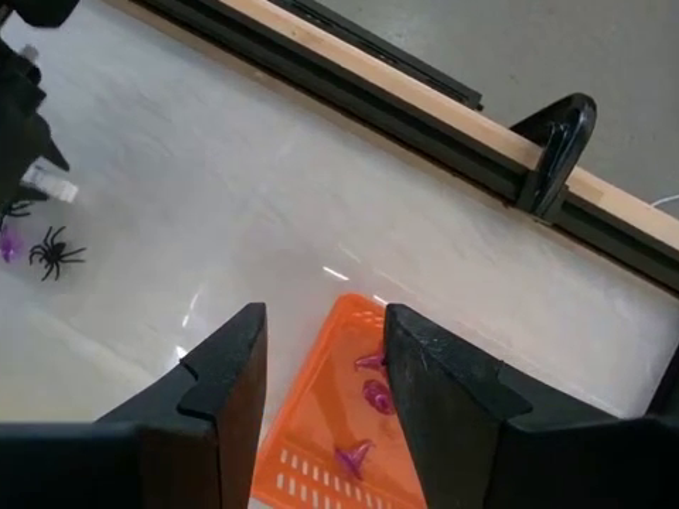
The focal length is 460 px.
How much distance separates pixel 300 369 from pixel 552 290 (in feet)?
0.54

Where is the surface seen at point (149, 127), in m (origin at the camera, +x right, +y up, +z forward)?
(-0.119, 0.079, 0.276)

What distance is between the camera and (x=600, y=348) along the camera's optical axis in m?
0.30

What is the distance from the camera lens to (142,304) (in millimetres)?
272

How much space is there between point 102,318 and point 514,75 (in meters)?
1.17

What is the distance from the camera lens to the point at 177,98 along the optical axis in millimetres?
279

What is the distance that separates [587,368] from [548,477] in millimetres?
283

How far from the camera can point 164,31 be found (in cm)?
28.0

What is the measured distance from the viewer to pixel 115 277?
0.27m

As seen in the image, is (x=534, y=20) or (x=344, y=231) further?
(x=534, y=20)

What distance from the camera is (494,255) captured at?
11.78 inches

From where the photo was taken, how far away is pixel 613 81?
120.5cm

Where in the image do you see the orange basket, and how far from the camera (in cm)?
[337, 423], 28.0 cm

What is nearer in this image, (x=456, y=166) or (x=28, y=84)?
(x=28, y=84)

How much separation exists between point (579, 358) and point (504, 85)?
1021mm

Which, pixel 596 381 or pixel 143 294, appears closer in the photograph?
pixel 143 294

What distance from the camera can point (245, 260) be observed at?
280 millimetres

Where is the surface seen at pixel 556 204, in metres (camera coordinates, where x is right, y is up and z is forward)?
(0.124, 0.029, 0.278)
